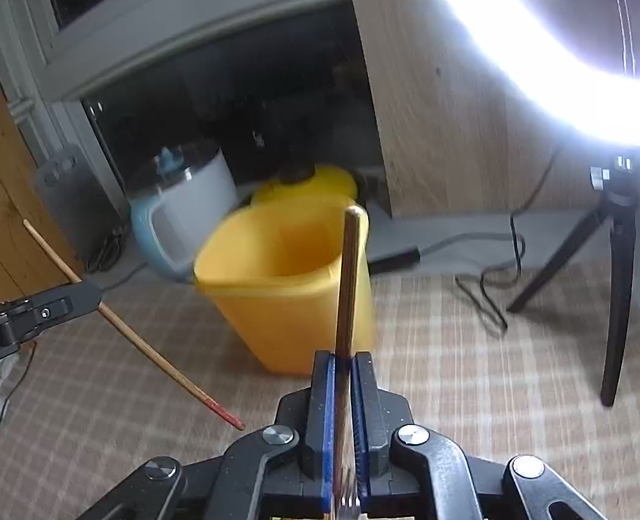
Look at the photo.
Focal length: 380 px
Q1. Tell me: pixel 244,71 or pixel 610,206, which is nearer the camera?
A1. Pixel 610,206.

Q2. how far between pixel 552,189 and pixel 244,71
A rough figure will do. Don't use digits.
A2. Five hundred twenty millimetres.

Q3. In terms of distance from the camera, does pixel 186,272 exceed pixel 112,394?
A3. Yes.

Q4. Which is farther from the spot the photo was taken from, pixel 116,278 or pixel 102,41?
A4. Pixel 116,278.

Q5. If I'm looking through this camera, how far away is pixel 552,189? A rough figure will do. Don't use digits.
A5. Four hundred fifty-seven millimetres.

